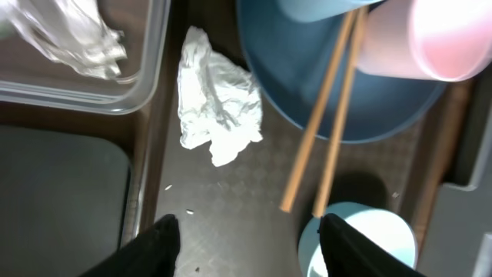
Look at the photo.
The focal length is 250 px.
Q1. In the photo, does the blue plate at (287,46) need to be moved right or left to come in line with the stationary gripper?
A1. left

Q2. Name the horizontal side of the white tissue, as seen in the picture, where the gripper is.
A2. right

Q3. If the gripper has to avoid the blue plate at (287,46), which way should it move vertically in the image, up or down?
A3. down

Q4. Which way does the blue plate at (287,46) have to go in the picture to reach the white tissue? Up or down?
A4. down

